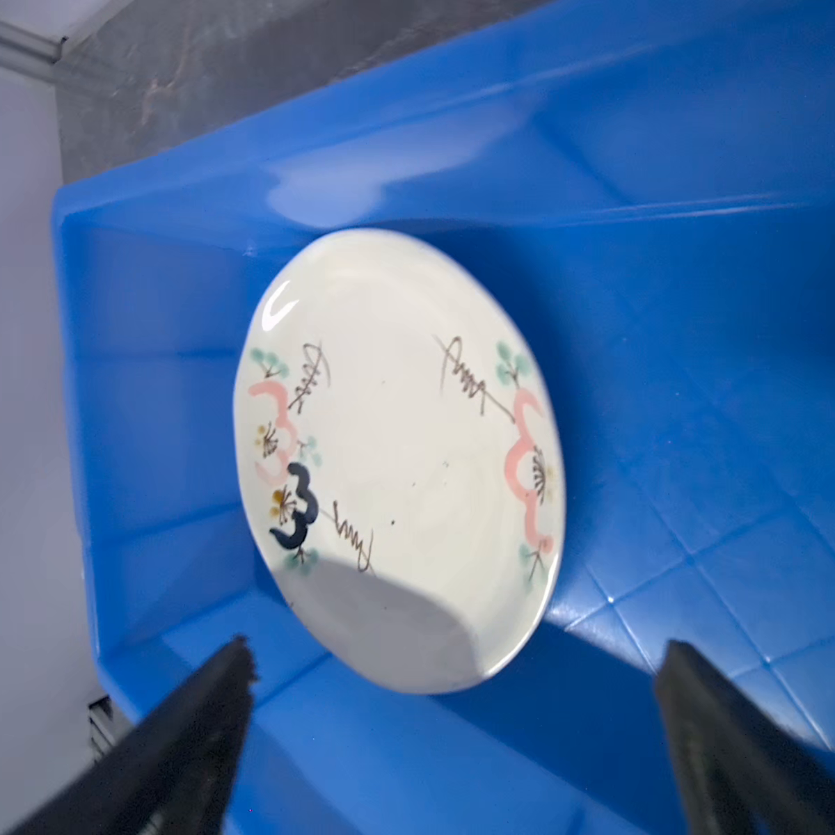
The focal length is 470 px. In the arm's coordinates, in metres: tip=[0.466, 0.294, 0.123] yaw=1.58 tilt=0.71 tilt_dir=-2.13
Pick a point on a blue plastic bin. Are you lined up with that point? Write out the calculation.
Blue plastic bin: at (778, 213)
Going straight down, the gripper lands at: (611, 517)
Offset right in the picture: about 0.047 m
Offset up in the picture: about 0.098 m
Picture right, in the arm's axes = (cos(yaw), sin(yaw)) = (cos(1.58), sin(1.58)) = (-0.009, 1.000)
Picture up, in the arm's axes = (-sin(yaw), cos(yaw)) = (-1.000, -0.009)
Move = offset right * picture right + offset up * picture up = 0.047 * (-0.009, 1.000) + 0.098 * (-1.000, -0.009) = (-0.098, 0.046) m
Target = tip + move = (0.466, 0.294) + (-0.098, 0.046) = (0.368, 0.340) m
Distance to move = sqrt((-0.098)^2 + 0.046^2) = 0.108 m
Lined up (within 0.02 m)? 0.108 >= 0.02, so no
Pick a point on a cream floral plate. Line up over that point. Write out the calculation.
Cream floral plate: at (399, 439)
Going straight down, the gripper lands at: (611, 517)
Offset right in the picture: about -0.097 m
Offset up in the picture: about 0.020 m
Picture right, in the arm's axes = (cos(yaw), sin(yaw)) = (cos(1.58), sin(1.58)) = (-0.009, 1.000)
Picture up, in the arm's axes = (-sin(yaw), cos(yaw)) = (-1.000, -0.009)
Move = offset right * picture right + offset up * picture up = -0.097 * (-0.009, 1.000) + 0.020 * (-1.000, -0.009) = (-0.019, -0.097) m
Target = tip + move = (0.466, 0.294) + (-0.019, -0.097) = (0.447, 0.197) m
Distance to move = sqrt((-0.019)^2 + (-0.097)^2) = 0.099 m
Already lined up (within 0.02 m)? 0.099 >= 0.02, so no
